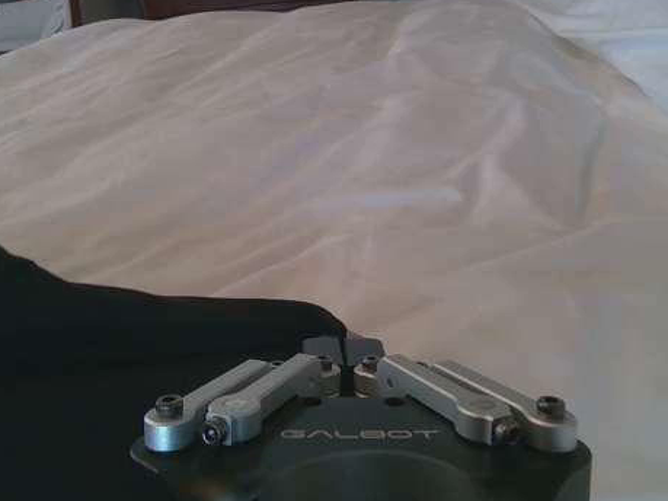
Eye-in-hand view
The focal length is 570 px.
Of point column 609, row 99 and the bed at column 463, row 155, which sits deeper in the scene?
point column 609, row 99
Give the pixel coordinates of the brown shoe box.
brown shoe box not found
